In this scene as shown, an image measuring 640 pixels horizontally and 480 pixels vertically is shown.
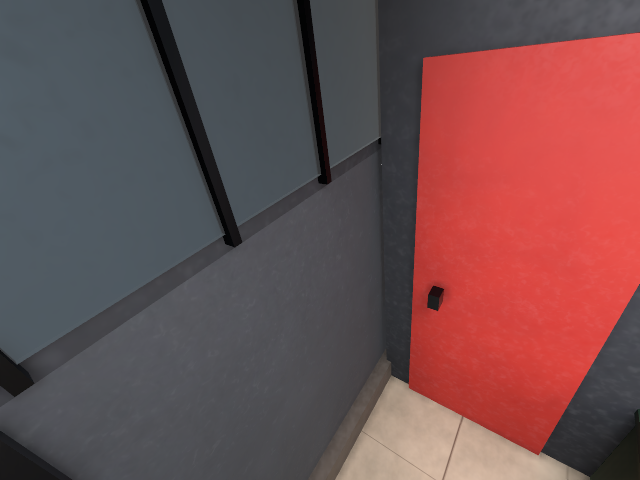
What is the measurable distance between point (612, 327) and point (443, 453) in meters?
1.33

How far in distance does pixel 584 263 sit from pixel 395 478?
5.522 feet

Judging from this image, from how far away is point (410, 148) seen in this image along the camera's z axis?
54.26 inches

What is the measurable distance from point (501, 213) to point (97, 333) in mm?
1442

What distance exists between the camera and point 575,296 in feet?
4.11

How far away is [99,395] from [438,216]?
1.41 m

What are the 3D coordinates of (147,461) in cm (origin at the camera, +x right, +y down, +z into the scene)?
(-49.3, 63.3, 84.4)

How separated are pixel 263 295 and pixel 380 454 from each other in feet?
5.45

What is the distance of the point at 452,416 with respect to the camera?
2127mm

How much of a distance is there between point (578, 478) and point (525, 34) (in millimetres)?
2394

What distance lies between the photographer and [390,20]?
116.4 centimetres

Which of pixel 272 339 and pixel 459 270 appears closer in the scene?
pixel 272 339

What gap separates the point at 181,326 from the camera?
0.83 m

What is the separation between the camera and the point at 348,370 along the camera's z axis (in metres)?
1.91

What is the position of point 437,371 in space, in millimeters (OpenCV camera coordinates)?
(809, 905, 2032)

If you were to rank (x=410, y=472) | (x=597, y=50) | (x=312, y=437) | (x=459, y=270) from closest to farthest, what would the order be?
(x=597, y=50), (x=459, y=270), (x=312, y=437), (x=410, y=472)

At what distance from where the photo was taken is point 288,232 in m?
1.11

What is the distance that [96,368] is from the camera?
2.222ft

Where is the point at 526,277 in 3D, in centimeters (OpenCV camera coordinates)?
(93.4, 17.0, 133.5)

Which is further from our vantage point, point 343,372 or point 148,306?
point 343,372

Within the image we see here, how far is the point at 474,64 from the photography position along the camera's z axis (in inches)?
41.52

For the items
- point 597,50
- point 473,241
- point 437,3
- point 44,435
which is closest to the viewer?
point 44,435

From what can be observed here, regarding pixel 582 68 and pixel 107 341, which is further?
pixel 582 68
